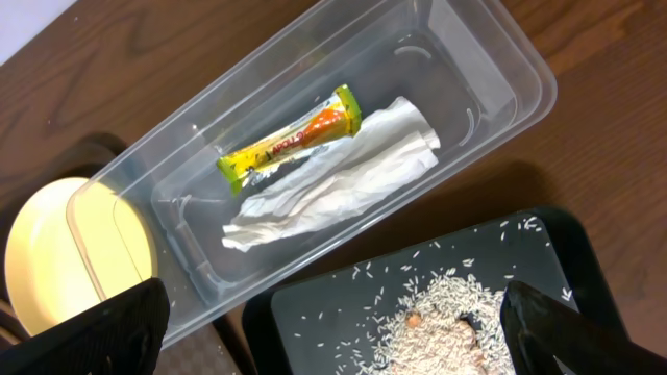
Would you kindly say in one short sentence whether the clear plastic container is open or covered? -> The clear plastic container is open at the top.
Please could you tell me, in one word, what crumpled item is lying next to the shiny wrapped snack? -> Tissue
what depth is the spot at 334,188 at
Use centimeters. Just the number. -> 28.4
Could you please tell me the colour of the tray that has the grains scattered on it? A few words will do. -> Black
